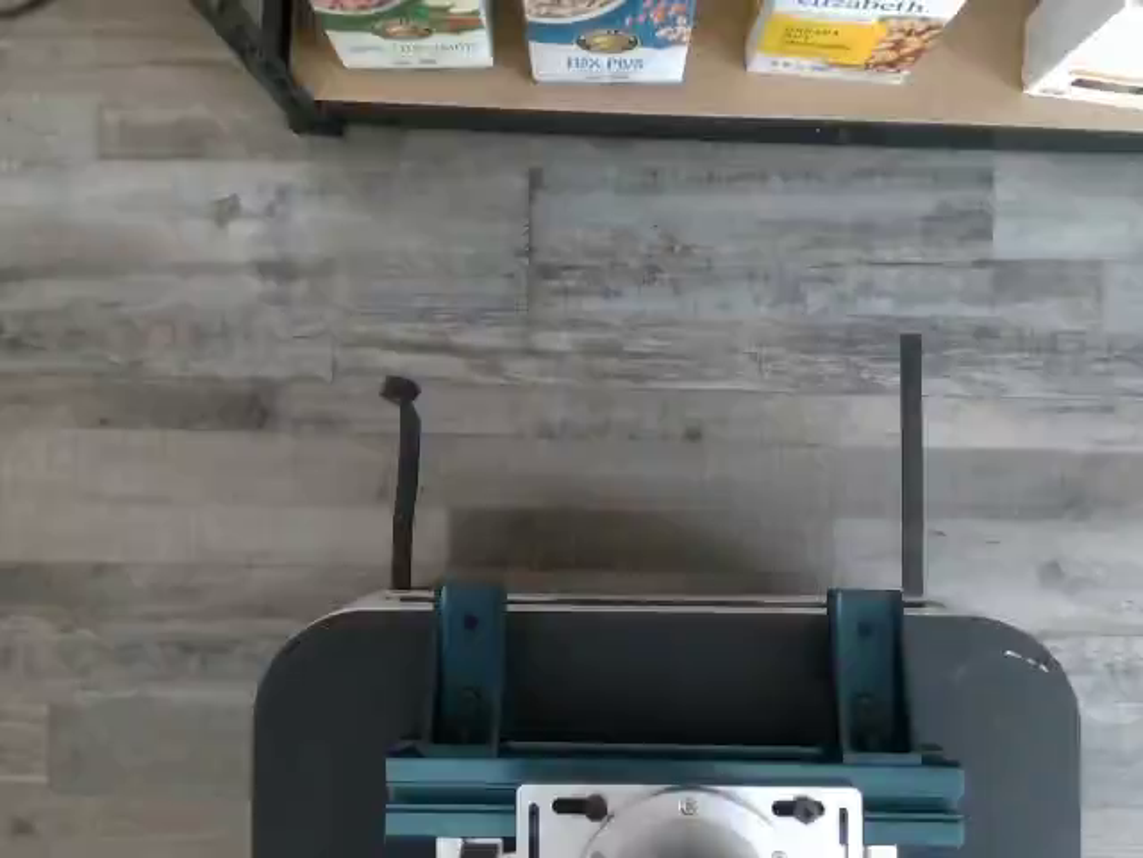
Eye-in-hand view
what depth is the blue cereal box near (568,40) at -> about 82.8 cm
